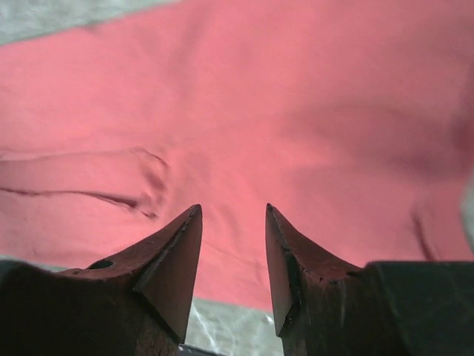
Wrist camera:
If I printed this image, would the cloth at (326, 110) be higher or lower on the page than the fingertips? higher
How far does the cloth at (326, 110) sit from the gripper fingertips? 9.0 centimetres
